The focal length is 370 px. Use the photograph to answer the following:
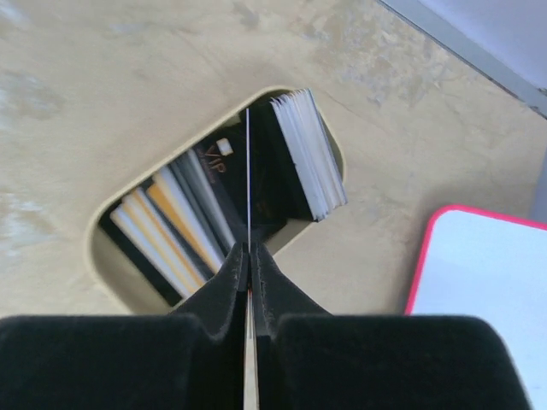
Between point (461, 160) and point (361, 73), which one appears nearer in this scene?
point (361, 73)

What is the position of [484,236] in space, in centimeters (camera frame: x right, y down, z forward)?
(19.9, 3.0, 36.0)

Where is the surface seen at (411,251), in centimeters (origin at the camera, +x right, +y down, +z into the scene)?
(14.0, 4.8, 38.5)

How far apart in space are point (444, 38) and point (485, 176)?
156 mm

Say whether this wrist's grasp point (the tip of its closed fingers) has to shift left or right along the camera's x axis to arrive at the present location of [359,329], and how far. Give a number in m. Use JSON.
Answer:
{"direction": "right", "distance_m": 0.018}

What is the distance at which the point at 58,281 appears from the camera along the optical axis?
24.2 cm

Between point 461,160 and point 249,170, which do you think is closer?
point 249,170

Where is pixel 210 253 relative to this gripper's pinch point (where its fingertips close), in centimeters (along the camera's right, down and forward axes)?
(-3.5, 1.6, 11.0)

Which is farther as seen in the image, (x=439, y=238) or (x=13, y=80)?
(x=439, y=238)

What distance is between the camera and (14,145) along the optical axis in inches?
8.77

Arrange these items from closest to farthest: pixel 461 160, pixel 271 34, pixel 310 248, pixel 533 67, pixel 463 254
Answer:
pixel 271 34, pixel 310 248, pixel 463 254, pixel 461 160, pixel 533 67

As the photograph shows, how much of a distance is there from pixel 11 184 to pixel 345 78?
269 millimetres

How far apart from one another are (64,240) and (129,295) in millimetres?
59

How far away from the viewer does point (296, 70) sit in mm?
306

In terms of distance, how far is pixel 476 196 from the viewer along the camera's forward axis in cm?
42.0

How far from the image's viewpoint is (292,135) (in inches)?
9.53

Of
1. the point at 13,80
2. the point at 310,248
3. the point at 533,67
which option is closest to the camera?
the point at 13,80

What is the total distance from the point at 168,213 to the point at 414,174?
25.0 cm

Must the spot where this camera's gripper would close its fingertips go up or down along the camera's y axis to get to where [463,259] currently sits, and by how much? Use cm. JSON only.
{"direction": "down", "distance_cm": 3.4}

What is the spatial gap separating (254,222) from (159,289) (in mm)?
83

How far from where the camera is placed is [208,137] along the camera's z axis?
9.89 inches

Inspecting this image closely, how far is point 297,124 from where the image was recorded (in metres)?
0.243

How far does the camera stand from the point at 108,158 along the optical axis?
249 millimetres

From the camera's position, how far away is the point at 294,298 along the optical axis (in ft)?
0.292

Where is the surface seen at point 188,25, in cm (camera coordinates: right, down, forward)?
(-6.1, -12.9, 26.4)

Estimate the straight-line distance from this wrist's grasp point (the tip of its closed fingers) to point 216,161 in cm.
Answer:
12.0

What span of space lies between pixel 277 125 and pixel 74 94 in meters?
0.134
